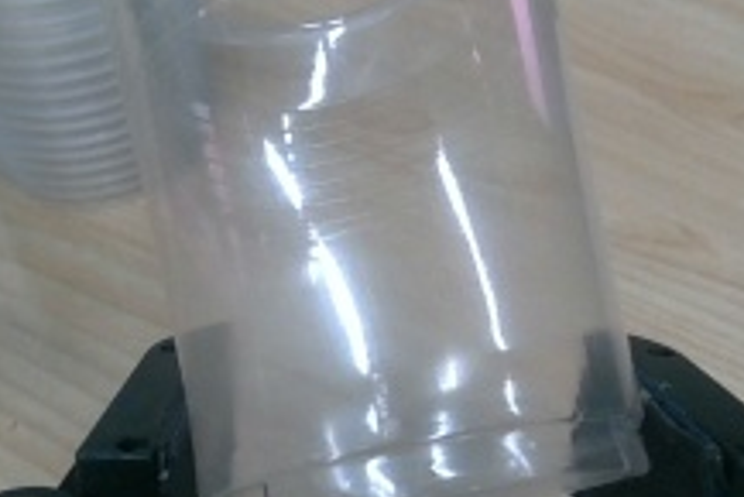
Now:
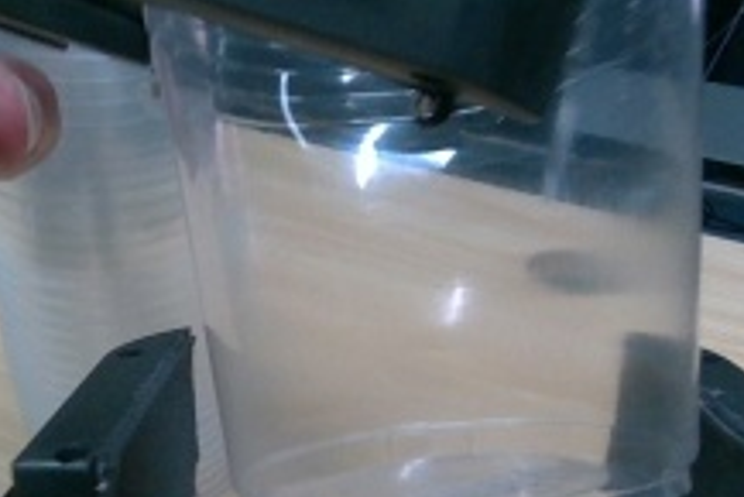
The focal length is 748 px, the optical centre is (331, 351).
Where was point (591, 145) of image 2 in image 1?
moved
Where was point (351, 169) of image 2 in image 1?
moved
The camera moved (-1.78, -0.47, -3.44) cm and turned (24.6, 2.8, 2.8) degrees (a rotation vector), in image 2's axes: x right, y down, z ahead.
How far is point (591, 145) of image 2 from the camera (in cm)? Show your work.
Match in image 1: it moved, so can't triangulate
Depth ≈ 6.7 cm
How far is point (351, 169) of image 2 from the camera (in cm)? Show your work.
Match in image 1: it moved, so can't triangulate
Depth ≈ 6.7 cm
